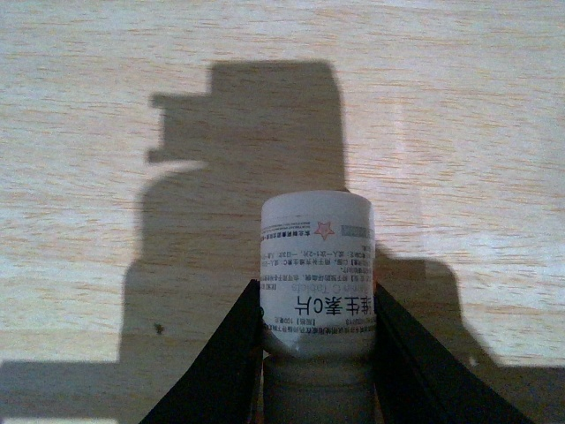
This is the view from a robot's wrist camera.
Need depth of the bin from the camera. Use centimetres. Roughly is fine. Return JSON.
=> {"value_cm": null}
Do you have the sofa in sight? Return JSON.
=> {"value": false}
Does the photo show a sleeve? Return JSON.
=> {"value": false}
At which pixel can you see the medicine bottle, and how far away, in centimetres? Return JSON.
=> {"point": [315, 256], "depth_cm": 8}
